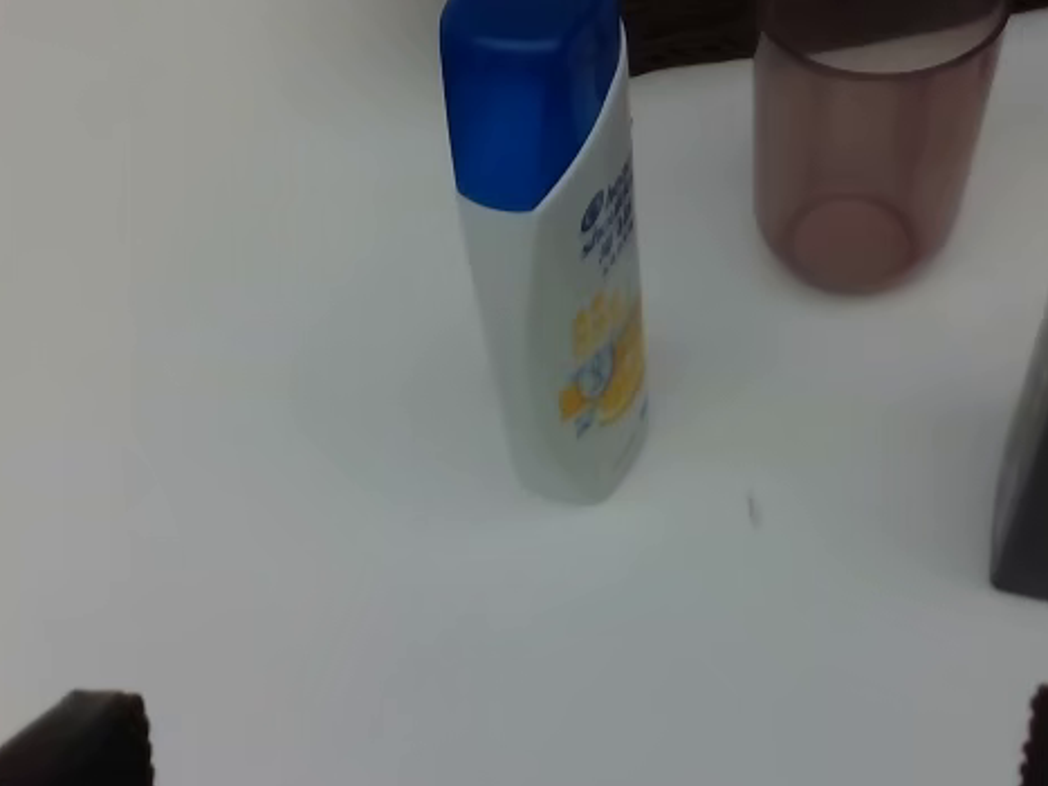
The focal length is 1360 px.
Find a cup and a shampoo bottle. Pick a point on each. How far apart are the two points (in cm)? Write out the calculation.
Cup: pixel (874, 99), depth ≈ 37.6 cm
Shampoo bottle: pixel (553, 209), depth ≈ 31.9 cm
Difference across the image ≈ 9.6 cm
Depth difference = 37.6 − 31.9 = 5.7 cm
Distance = √(difference across the image² + depth difference²) = √(9.6² + 5.7²) = 11.2 cm
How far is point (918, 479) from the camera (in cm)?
41.9
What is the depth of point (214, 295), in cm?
48.2
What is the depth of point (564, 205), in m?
0.320
